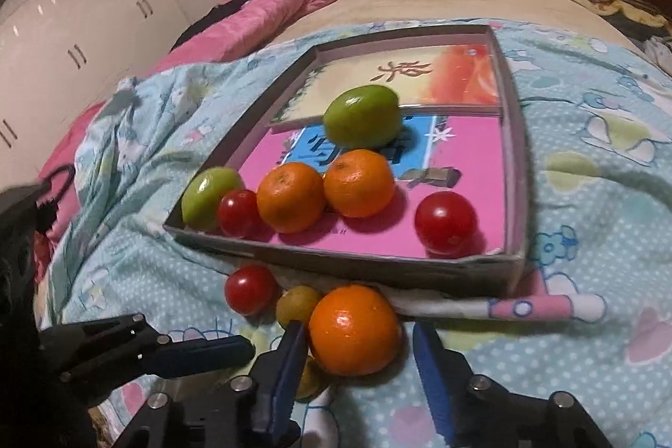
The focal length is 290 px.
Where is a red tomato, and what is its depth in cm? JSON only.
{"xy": [445, 218], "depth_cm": 11.6}
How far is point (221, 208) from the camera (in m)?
0.165
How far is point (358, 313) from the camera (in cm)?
11.2
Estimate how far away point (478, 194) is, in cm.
14.8
